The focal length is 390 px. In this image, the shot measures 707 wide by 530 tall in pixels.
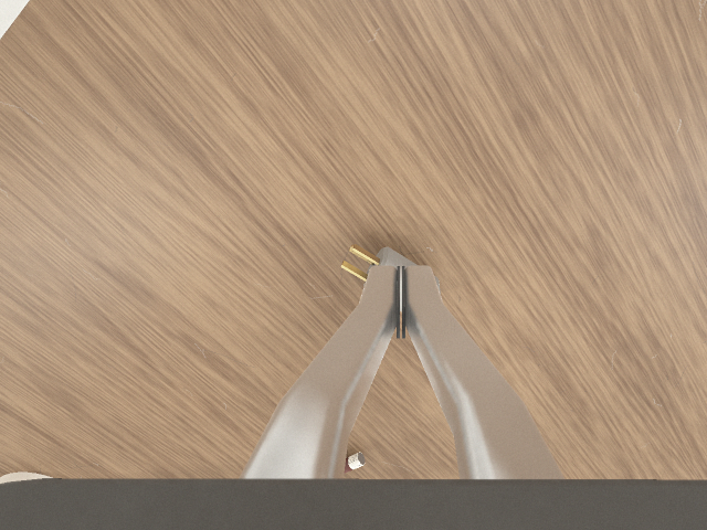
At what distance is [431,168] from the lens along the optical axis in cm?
21.8

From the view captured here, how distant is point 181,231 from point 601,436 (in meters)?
0.34

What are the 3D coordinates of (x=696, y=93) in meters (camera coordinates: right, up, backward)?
(0.175, 0.088, -0.182)

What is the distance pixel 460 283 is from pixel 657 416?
195mm

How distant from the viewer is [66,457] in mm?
373

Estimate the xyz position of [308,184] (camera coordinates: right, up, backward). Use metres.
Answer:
(-0.025, 0.047, -0.233)

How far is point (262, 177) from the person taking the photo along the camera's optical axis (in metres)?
0.23

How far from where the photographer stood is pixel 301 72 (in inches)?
8.13

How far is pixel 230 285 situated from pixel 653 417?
0.33 metres

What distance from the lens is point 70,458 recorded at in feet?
1.23

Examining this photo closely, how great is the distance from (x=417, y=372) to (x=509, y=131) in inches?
6.89

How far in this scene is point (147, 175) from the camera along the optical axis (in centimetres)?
24.4

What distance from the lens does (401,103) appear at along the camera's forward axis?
0.21 m

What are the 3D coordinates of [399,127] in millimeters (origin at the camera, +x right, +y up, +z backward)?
(26, 75, -211)

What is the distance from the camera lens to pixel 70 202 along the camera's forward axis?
259 millimetres

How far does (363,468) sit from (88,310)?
0.24 metres

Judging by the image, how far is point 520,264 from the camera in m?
0.24
